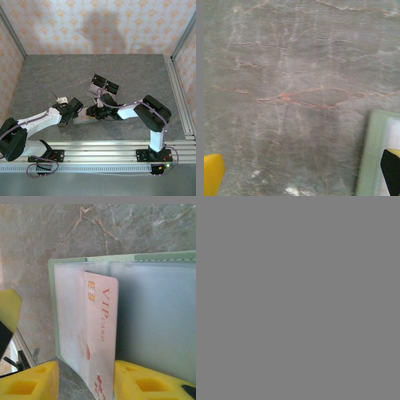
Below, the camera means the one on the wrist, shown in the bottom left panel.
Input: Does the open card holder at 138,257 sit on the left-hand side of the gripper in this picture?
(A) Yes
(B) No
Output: (B) No
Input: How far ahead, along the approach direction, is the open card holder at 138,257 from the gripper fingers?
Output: 0.019 m
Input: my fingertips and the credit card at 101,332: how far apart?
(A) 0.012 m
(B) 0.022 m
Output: (B) 0.022 m
